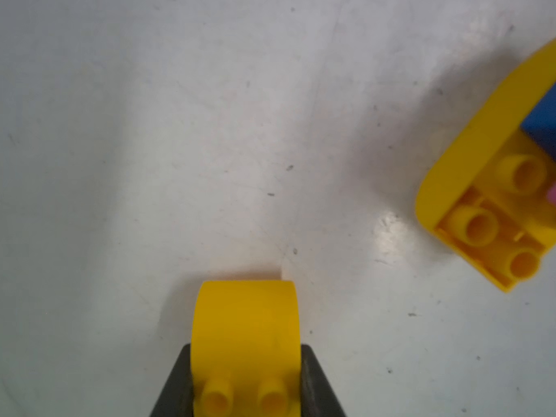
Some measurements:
the loose yellow lego brick near <246, 325> in-plane gripper correction	left: 1 millimeter, up: 28 millimeters
